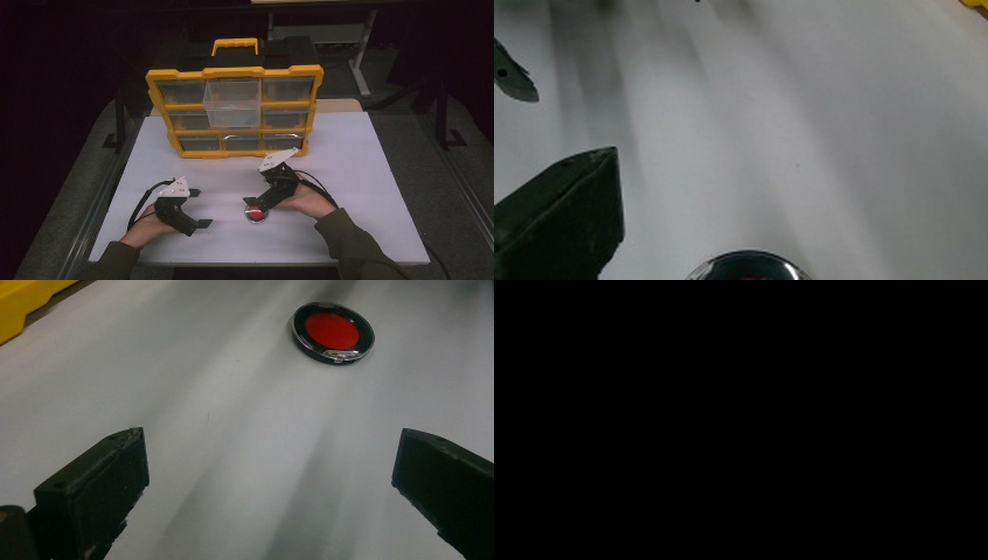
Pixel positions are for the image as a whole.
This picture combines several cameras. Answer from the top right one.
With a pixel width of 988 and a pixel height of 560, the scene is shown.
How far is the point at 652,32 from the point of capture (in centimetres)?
25.8

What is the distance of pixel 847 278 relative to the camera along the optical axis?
15.8 centimetres

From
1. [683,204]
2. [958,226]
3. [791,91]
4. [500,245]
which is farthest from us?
[791,91]

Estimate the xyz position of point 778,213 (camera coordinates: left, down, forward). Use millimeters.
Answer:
(-17, 32, 178)

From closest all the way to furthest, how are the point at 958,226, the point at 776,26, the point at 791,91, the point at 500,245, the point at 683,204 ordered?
the point at 500,245
the point at 958,226
the point at 683,204
the point at 791,91
the point at 776,26

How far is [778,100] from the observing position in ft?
0.698

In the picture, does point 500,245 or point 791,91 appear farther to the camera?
point 791,91

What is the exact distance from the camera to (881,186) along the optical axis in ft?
0.578

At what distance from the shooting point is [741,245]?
0.173m

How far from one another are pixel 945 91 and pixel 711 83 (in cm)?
12.3

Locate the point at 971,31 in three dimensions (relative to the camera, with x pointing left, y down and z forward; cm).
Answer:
(-13.0, -6.1, 21.7)

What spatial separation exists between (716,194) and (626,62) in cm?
10.7

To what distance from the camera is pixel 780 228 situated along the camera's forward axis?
0.174m

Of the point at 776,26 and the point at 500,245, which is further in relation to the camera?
the point at 776,26

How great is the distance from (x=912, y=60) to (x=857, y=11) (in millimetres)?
49

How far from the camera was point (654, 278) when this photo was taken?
0.172m

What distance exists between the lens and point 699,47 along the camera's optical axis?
244 mm

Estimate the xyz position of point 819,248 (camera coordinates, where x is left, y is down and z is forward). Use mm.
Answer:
(-33, 45, 167)

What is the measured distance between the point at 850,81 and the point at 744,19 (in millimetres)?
81

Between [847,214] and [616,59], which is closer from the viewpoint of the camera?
[847,214]

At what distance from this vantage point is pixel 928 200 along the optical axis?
169 millimetres

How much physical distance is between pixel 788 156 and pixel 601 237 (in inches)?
4.80

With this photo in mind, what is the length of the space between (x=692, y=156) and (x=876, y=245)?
94mm
